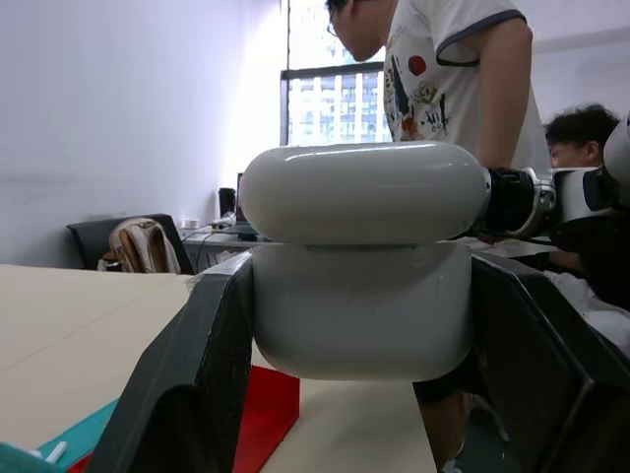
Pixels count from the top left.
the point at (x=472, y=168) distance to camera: 7.6 cm
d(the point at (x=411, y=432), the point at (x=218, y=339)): 28.1 cm
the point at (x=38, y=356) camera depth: 42.0 cm
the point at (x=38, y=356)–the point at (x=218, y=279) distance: 45.2 cm
